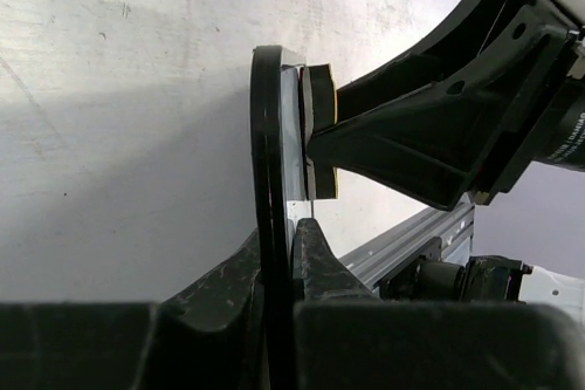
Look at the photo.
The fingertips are 13.2cm off the tabletop.
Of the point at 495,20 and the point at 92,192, the point at 92,192 is lower.
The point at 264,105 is 16.7cm above the tabletop.
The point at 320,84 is 9.0cm above the tabletop.
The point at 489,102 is 17.0cm above the tabletop.
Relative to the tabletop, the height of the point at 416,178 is 13.5cm.
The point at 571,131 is 20.0cm above the tabletop.
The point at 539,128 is 18.9cm above the tabletop.
